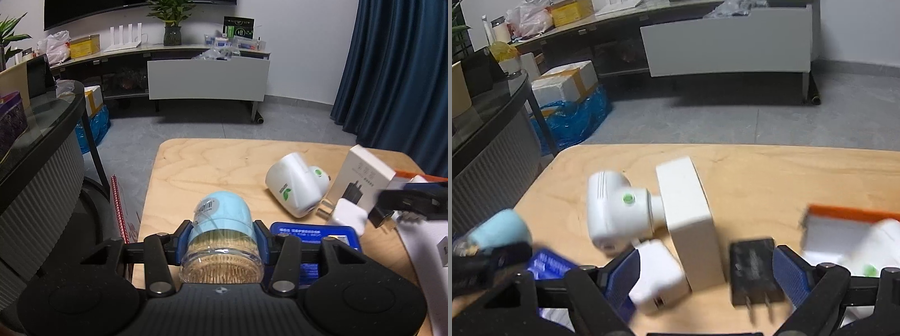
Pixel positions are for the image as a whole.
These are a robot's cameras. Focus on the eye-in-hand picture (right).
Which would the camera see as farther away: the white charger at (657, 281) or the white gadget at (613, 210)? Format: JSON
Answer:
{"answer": "white gadget"}
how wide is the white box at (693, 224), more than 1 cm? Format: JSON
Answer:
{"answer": true}
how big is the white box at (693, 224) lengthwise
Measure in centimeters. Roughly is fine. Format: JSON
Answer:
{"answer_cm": 9}
